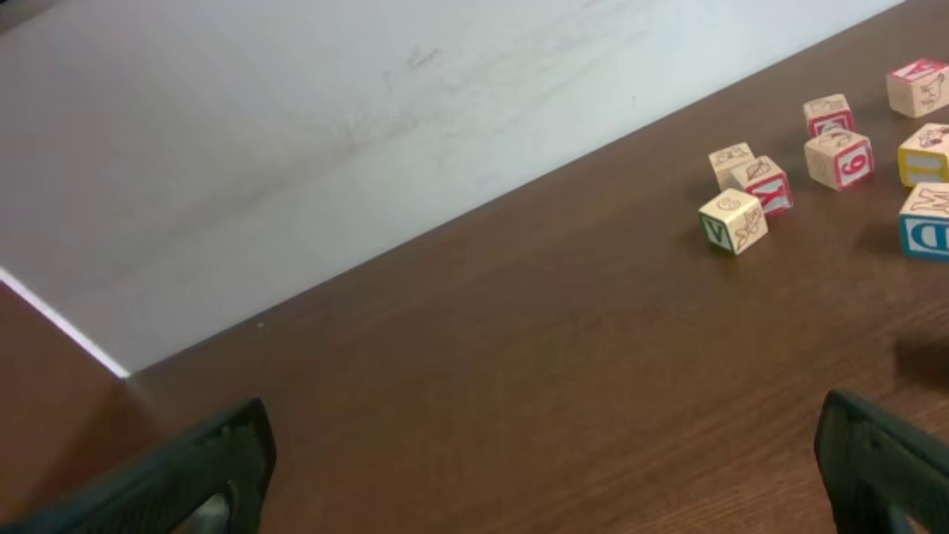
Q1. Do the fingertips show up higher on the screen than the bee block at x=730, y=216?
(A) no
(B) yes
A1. (A)

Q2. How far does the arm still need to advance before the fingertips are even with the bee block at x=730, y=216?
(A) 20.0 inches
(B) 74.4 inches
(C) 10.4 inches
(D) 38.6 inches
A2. (C)

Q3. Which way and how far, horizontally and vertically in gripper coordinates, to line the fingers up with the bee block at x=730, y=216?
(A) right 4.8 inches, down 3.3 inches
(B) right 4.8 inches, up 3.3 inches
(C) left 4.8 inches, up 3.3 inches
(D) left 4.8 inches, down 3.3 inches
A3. (A)

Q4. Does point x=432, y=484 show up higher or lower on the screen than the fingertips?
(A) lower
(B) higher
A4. (A)

